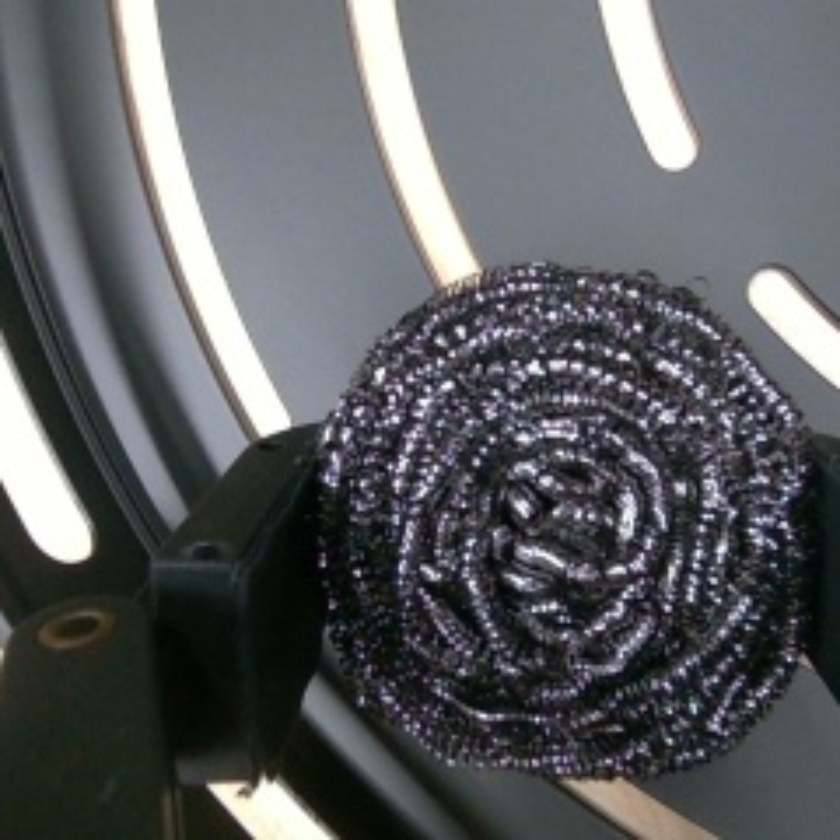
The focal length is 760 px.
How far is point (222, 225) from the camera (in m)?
0.130
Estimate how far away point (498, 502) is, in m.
0.079
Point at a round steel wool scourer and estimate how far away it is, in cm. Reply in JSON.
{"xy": [565, 439], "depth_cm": 7.9}
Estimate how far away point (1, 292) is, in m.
0.133
